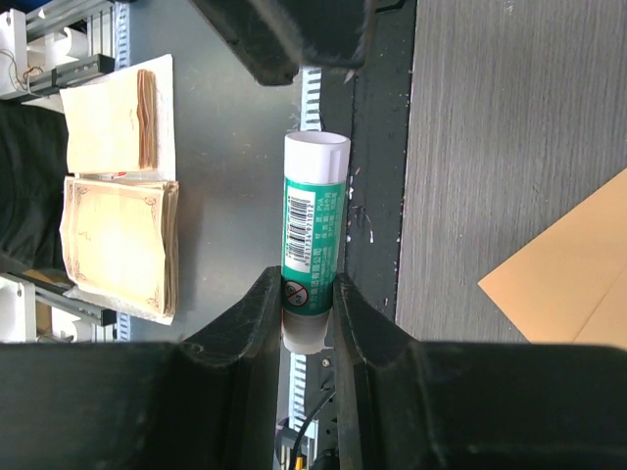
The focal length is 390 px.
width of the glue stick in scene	18 millimeters
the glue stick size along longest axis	78 millimeters
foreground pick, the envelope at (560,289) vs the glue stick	the glue stick
